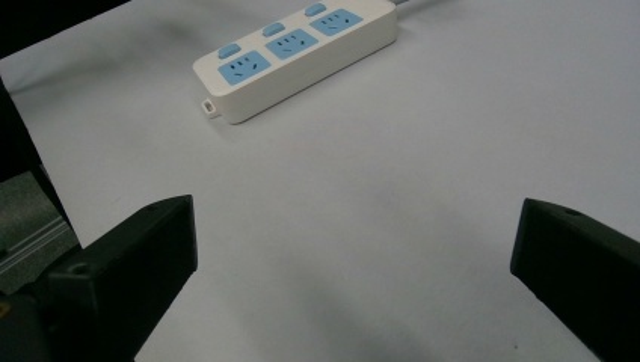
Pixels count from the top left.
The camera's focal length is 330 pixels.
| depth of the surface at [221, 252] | 0.186 meters |
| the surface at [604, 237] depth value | 0.069 meters |
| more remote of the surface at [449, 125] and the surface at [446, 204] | the surface at [449, 125] |
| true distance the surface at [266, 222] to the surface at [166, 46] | 0.270 meters |
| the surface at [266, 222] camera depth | 0.191 meters |
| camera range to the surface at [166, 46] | 0.352 meters |
